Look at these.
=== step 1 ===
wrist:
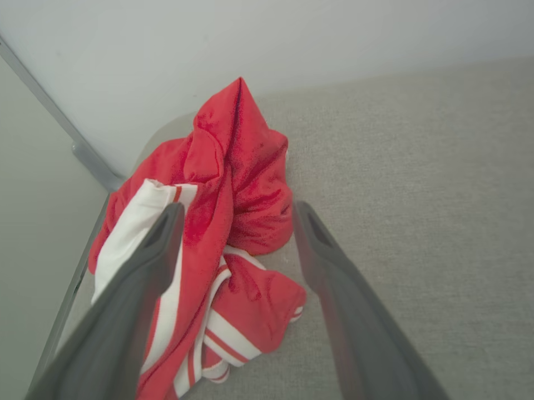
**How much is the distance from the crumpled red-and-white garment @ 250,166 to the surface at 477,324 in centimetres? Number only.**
17.9

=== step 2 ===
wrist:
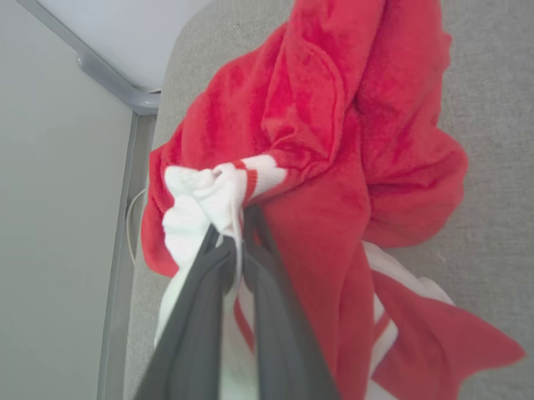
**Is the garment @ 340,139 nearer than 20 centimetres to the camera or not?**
Yes

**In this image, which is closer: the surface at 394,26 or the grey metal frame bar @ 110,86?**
surface at 394,26

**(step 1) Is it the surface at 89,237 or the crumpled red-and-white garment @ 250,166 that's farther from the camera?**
surface at 89,237

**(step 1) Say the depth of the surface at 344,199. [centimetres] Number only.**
24.2

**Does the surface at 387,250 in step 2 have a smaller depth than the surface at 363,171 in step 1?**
Yes

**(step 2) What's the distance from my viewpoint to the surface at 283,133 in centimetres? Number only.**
11.3

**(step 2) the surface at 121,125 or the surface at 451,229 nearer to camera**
surface at 451,229

